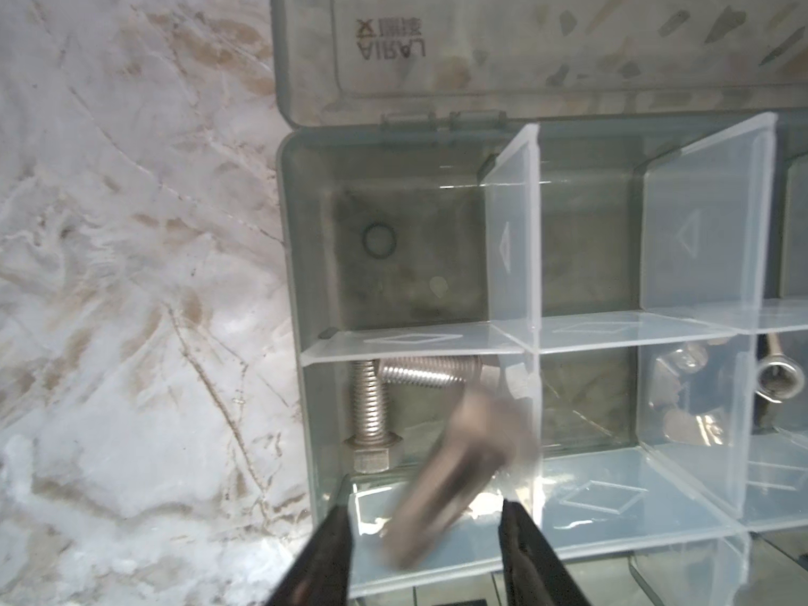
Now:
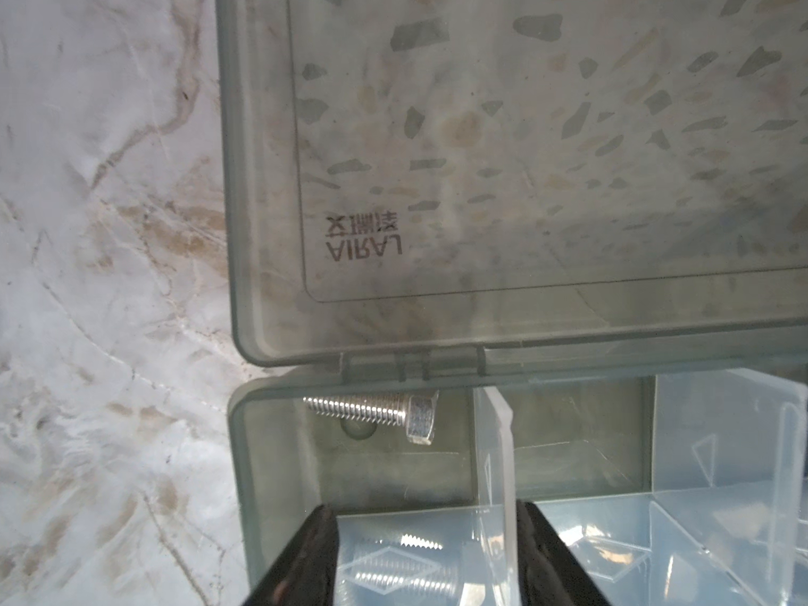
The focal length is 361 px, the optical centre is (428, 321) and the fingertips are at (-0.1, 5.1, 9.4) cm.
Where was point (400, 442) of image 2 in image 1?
[416, 260]
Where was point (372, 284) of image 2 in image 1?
[397, 82]
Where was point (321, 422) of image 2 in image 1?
[344, 238]
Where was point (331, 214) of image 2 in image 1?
[360, 17]
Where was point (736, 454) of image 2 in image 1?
[716, 226]
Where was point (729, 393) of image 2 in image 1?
[712, 159]
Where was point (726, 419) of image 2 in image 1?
[708, 188]
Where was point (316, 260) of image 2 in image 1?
[347, 56]
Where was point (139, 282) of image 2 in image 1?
[167, 91]
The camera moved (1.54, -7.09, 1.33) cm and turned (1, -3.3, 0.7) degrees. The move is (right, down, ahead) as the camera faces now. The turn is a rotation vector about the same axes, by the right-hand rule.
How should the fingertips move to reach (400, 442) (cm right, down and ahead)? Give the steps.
In image 1: (416, 260)
Lens distortion: small
Corrected for the turn = (416, 260) rotated by (-1, 3.3, -0.7) degrees = (436, 267)
Disparity in y = 267 - 442 = -175 px
Pixels from centre = 267 - 321 = -54 px
Depth = (focal length * move down - pixels from centre * move ahead) / disparity = (361 * (-7.09) - (-54) * 1.33) / (-175) = (-2559.49 - (-71.82)) / (-175) = -2487.67 / (-175) = 14.2 cm
Right of the camera ~ -1.1 cm
Down from the camera ~ 4.4 cm
From the fingertips = (right, down, depth) - fingertips = (-1.1, 4.4, 14.2) - (-0.1, 5.1, 9.4) = (-1.0, -0.7, 4.8) cm
Between the fingers? no
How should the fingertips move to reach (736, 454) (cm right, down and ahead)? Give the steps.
In image 1: (716, 226)
Lens distortion: small
Corrected for the turn = (716, 226) rotated by (-1, 3.3, -0.7) degrees = (749, 224)
Disparity in y = 224 - 454 = -230 px
Pixels from centre = 224 - 321 = -97 px
Depth = (focal length * move down - pixels from centre * move ahead) / disparity = (361 * (-7.09) - (-97) * 1.33) / (-230) = (-2559.49 - (-129.01)) / (-230) = -2430.48 / (-230) = 10.6 cm
Right of the camera ~ 9.1 cm
Down from the camera ~ 3.7 cm
From the fingertips = (right, down, depth) - fingertips = (9.1, 3.7, 10.6) - (-0.1, 5.1, 9.4) = (9.2, -1.4, 1.2) cm
Between the fingers? no
